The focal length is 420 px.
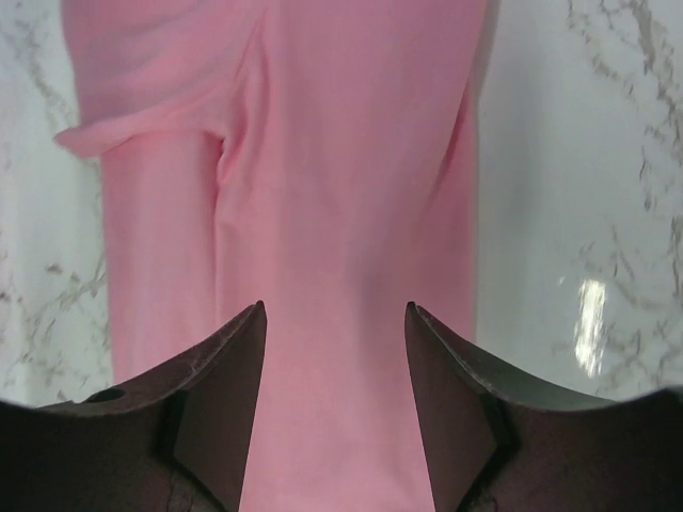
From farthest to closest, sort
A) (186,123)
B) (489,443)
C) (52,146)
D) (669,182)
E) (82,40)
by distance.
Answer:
(52,146) → (82,40) → (186,123) → (669,182) → (489,443)

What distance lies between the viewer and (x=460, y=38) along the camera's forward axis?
16.7 cm

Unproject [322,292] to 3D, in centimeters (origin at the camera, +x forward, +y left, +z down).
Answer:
(20.3, 0.8, 1.7)

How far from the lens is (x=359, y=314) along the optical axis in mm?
197

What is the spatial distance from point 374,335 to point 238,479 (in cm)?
9.9

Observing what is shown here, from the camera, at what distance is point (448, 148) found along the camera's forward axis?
0.173m

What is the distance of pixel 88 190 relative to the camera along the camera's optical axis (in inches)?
10.16

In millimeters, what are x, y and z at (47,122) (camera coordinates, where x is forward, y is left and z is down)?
(266, 188, -87)

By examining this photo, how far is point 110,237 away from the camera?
255 mm

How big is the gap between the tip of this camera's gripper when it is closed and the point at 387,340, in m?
0.053

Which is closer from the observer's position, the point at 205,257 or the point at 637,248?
the point at 637,248

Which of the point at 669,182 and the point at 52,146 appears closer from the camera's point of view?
the point at 669,182

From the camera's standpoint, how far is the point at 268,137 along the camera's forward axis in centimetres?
20.6

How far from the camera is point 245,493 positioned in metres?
0.233

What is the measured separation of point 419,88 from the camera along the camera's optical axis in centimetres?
17.5

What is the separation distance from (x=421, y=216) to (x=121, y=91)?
0.611 ft

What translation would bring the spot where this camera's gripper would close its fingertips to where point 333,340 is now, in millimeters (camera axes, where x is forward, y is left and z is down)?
(54, 1, 20)

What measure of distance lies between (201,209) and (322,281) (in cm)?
8.0

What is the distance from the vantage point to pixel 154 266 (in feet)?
0.789

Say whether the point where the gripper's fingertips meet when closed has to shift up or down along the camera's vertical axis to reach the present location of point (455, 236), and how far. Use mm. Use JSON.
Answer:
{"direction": "up", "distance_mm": 29}

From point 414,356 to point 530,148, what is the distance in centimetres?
9.4

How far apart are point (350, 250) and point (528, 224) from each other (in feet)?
0.252

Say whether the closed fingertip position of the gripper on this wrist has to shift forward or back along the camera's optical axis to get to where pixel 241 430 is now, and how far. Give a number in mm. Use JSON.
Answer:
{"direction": "back", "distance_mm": 37}

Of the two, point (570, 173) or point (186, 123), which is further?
point (186, 123)

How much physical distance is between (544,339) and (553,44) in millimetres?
114

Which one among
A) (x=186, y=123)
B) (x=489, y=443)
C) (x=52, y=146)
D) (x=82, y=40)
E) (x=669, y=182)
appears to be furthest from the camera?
(x=52, y=146)

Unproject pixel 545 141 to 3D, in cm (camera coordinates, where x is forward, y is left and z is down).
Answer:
(16.0, -7.9, -4.5)
